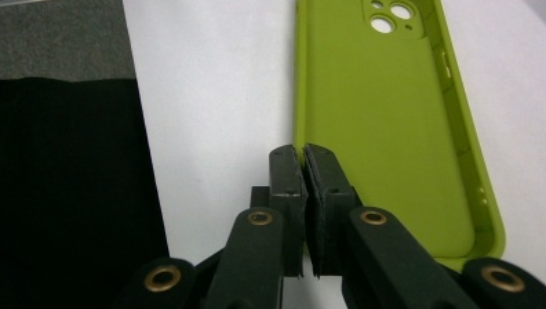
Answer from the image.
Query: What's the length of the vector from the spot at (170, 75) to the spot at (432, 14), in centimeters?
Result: Approximately 13.9 centimeters
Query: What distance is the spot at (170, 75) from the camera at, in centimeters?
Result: Approximately 13.6 centimeters
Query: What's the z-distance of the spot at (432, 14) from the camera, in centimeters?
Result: Approximately 15.8 centimeters
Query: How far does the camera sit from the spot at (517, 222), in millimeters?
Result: Approximately 123 millimeters
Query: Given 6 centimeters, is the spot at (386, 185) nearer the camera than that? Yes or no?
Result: No
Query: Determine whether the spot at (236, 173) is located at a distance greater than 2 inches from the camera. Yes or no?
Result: Yes
